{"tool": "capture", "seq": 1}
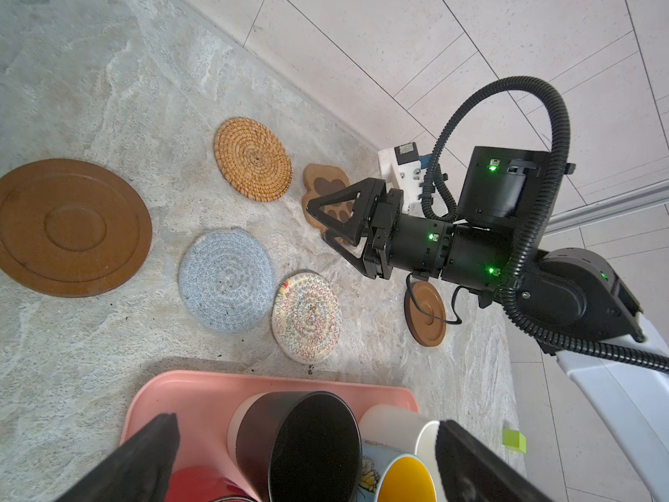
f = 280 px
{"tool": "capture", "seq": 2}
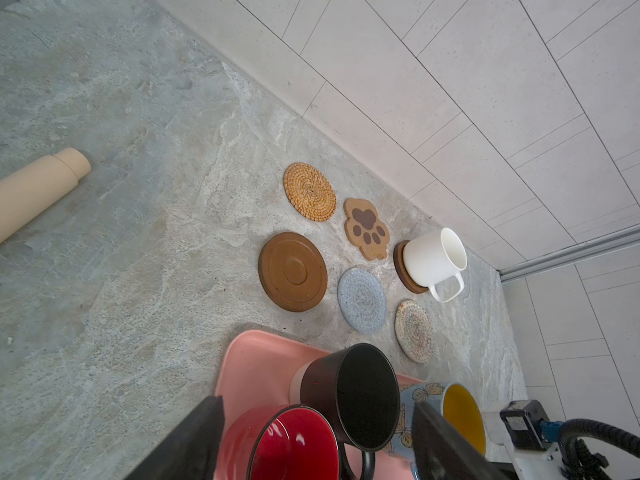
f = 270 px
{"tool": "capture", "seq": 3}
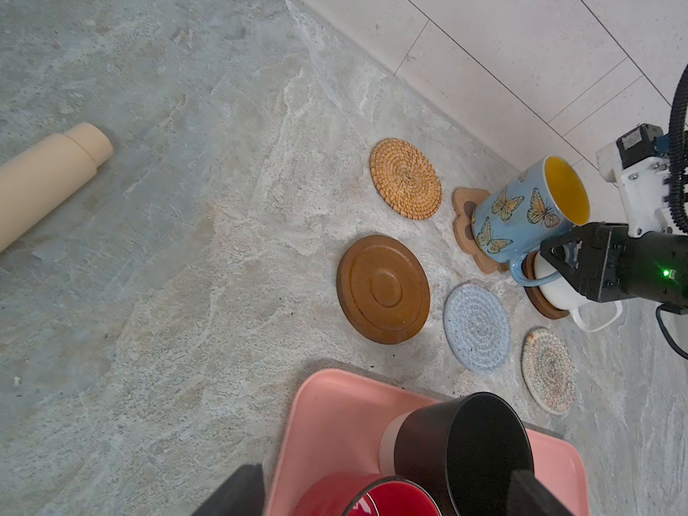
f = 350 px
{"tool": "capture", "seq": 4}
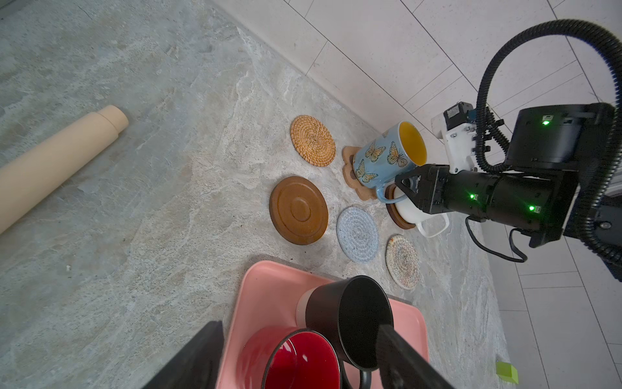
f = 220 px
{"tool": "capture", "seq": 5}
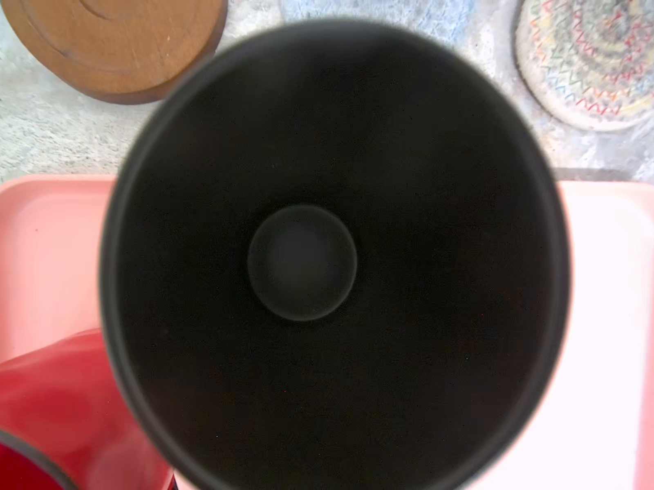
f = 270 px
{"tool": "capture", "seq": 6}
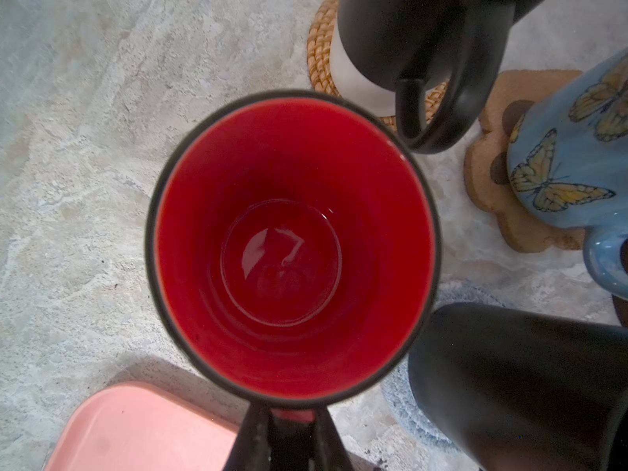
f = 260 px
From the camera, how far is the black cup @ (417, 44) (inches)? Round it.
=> 5 inches.
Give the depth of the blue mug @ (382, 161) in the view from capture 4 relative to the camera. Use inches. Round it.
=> The camera is 16 inches from the blue mug @ (382, 161) in the view from capture 4.
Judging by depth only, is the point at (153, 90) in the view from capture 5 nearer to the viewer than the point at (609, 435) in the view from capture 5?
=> yes
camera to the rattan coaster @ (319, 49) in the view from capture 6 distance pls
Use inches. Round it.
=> That's 7 inches.
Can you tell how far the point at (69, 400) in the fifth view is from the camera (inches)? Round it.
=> Estimated at 3 inches.
